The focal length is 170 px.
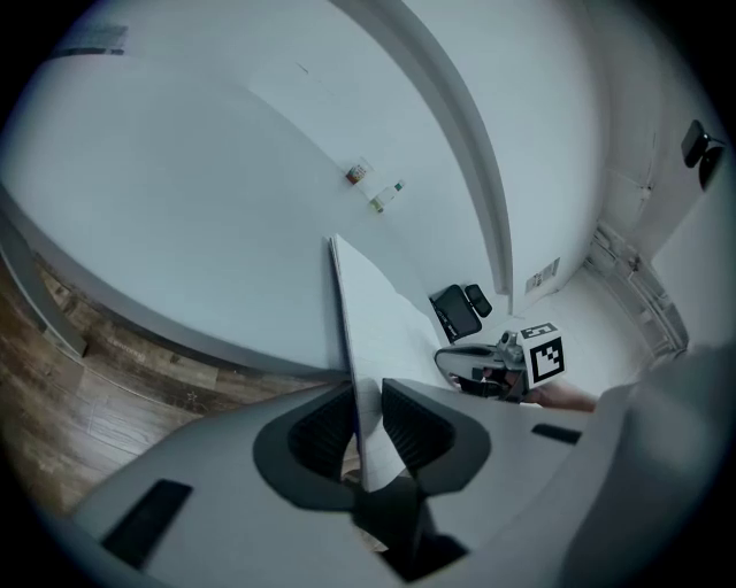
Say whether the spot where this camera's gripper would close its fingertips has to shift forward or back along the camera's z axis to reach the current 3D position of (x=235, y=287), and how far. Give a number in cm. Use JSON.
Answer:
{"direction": "back", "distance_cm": 2.6}

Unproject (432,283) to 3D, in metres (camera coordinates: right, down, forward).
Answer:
(0.619, -0.112, 1.580)

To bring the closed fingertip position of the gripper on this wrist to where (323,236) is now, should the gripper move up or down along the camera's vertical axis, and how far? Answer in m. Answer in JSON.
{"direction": "up", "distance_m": 0.126}

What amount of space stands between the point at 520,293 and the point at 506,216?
4.334 feet

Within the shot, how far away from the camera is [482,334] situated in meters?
2.393

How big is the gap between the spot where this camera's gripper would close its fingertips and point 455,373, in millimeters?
198

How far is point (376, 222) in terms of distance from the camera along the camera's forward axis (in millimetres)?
629

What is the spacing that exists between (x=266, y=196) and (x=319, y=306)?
0.128 m

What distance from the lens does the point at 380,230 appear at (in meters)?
0.573

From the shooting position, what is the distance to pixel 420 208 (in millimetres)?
1016

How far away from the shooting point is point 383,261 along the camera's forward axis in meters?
0.372

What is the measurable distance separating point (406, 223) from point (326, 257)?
104.8 centimetres

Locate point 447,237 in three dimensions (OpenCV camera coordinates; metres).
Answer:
(0.607, -0.438, 1.208)

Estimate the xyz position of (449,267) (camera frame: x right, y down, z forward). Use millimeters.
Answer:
(724, -249, 1448)

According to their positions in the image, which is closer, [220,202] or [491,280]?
[220,202]

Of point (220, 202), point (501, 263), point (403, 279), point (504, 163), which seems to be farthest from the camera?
point (501, 263)

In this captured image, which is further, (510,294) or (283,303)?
(510,294)

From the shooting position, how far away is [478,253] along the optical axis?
1.377 metres

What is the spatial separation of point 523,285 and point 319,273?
94.11 inches

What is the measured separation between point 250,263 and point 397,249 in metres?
0.563

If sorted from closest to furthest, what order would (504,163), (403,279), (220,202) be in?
(220,202), (403,279), (504,163)

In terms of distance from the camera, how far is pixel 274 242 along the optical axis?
0.420 feet

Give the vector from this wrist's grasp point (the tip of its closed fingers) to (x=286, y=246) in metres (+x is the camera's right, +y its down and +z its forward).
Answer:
(-0.077, -0.095, 0.029)

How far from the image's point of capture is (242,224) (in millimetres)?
108

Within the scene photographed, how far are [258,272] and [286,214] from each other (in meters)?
0.096

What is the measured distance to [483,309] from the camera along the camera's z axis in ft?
5.025

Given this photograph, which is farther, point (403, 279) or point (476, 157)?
point (476, 157)
